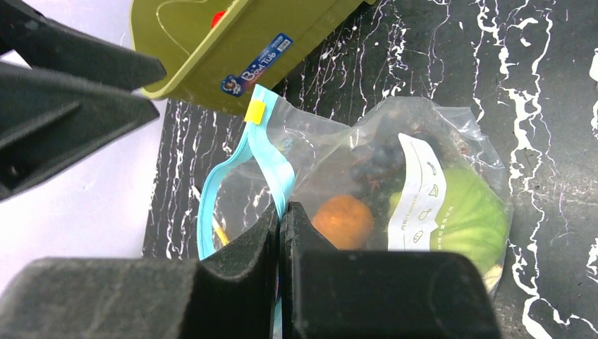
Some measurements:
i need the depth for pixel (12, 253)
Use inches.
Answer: 21.9
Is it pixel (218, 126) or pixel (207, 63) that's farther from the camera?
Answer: pixel (218, 126)
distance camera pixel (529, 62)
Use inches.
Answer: 11.7
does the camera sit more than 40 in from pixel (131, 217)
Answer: no
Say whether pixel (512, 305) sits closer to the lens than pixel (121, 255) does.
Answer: yes
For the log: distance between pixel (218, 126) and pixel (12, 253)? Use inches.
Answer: 17.4
